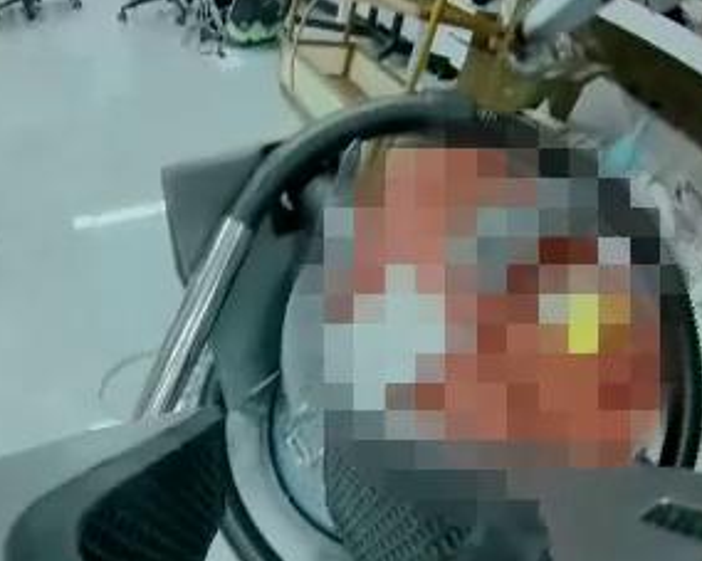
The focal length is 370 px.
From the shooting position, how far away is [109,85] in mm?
1068

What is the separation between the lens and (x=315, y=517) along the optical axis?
0.395m

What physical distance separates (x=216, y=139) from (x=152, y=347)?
26.16 inches

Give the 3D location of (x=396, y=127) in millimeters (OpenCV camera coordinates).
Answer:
(41, -126, 298)

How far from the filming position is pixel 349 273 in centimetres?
26.0

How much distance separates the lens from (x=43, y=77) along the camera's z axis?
1033mm

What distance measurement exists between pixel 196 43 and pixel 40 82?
74.2 centimetres

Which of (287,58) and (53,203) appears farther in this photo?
(287,58)

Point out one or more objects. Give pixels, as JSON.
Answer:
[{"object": "hose", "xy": [260, 539]}]

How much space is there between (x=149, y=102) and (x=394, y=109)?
3.661 feet

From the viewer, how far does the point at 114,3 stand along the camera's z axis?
69.51 inches

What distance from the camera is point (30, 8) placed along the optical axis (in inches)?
57.12

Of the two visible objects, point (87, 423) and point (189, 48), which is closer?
point (87, 423)

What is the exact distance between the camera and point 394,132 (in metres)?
0.301

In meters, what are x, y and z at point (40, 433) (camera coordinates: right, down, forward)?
(-0.446, 0.251, 0.432)

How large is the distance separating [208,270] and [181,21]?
2.052m

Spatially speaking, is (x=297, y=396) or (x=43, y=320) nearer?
(x=297, y=396)

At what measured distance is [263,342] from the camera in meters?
0.421
